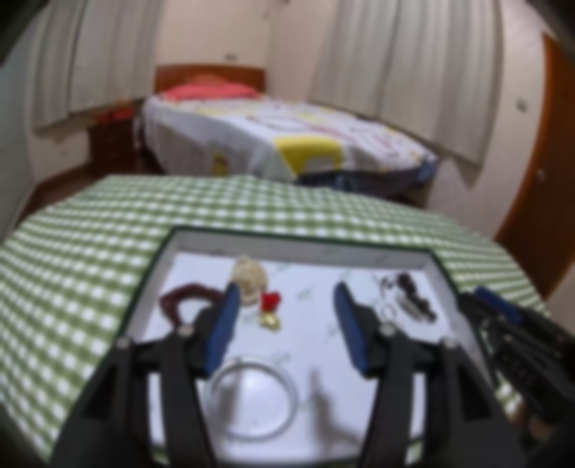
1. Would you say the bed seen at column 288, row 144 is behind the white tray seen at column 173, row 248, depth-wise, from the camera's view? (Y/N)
Y
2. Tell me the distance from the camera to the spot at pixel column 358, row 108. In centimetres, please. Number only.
156.2
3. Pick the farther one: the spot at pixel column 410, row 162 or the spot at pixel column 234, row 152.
spot at pixel column 410, row 162
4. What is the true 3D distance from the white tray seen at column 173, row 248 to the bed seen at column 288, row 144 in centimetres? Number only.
34.5
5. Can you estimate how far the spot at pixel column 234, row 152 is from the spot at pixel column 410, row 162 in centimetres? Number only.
93.6
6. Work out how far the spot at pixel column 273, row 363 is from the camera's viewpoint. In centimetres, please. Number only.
15.0
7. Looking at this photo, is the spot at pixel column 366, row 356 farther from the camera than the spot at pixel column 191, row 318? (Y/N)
N
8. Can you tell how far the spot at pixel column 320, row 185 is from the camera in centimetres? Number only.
57.6
